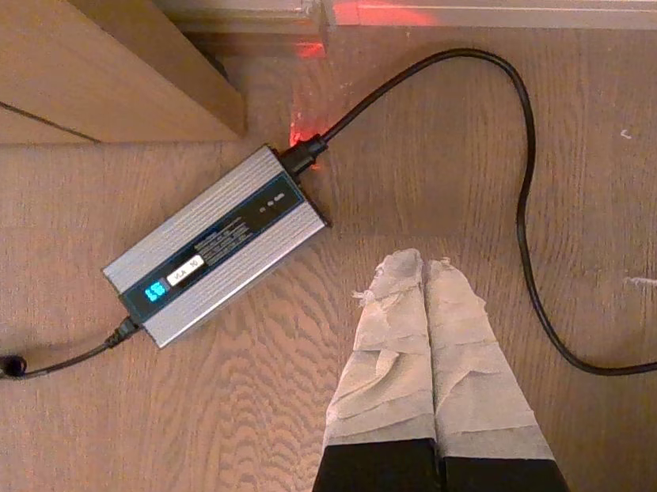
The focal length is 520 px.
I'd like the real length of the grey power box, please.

Around 212 millimetres

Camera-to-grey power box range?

Around 506 millimetres

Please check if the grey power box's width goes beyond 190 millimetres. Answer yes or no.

No

